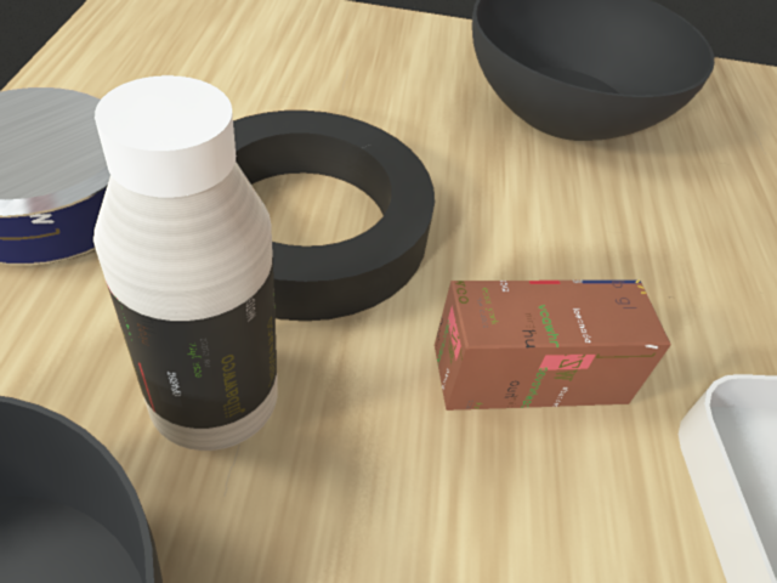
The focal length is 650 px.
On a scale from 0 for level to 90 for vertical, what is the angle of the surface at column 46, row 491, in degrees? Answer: About 74°.
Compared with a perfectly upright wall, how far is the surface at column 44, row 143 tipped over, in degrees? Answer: About 90°.
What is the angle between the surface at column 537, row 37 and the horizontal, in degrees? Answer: About 50°.
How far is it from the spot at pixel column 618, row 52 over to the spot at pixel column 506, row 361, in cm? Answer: About 27.2 centimeters.
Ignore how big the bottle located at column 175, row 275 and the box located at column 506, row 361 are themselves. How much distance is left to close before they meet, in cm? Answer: About 6.2 centimeters.
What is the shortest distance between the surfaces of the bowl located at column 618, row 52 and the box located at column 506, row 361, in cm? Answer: About 11.2 centimeters.
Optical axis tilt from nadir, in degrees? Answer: About 42°.
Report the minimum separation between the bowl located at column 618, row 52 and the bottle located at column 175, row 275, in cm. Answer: About 18.4 centimeters.
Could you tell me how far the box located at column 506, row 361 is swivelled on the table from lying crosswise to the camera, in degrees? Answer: About 6°.
